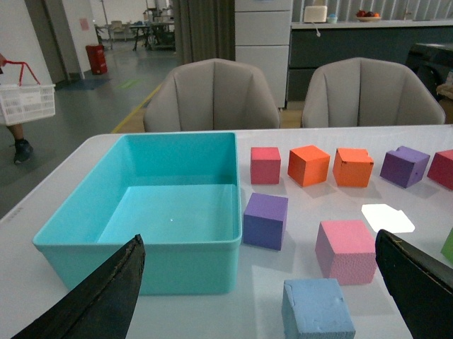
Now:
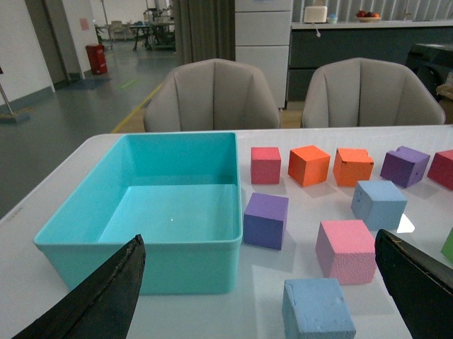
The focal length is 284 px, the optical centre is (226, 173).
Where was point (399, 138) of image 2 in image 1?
[399, 138]
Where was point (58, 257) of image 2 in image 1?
[57, 258]
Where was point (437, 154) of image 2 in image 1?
[436, 154]
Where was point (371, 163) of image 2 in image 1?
[371, 163]
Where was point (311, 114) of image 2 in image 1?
[310, 114]
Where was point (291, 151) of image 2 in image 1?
[291, 151]
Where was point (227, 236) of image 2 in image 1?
[227, 236]
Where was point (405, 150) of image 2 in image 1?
[405, 149]
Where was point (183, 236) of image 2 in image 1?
[183, 237]
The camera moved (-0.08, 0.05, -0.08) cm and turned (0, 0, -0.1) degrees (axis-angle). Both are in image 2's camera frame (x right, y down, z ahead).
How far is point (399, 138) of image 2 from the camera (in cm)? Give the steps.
Match in image 1: (399, 138)
Lens distortion: small
Corrected for the turn = (399, 138) rotated by (0, 0, 0.1) degrees = (399, 138)
Shift in x = 399 - 399 = 0 px, too small to triangulate
Depth by eye ≈ 79.0 cm
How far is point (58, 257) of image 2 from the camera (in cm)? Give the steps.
Match in image 1: (57, 258)
Lens distortion: small
Corrected for the turn = (57, 258) rotated by (0, 0, 0.1) degrees = (57, 258)
Shift in x = 57 - 58 = -1 px, too small to triangulate
Depth by eye ≈ 32.1 cm
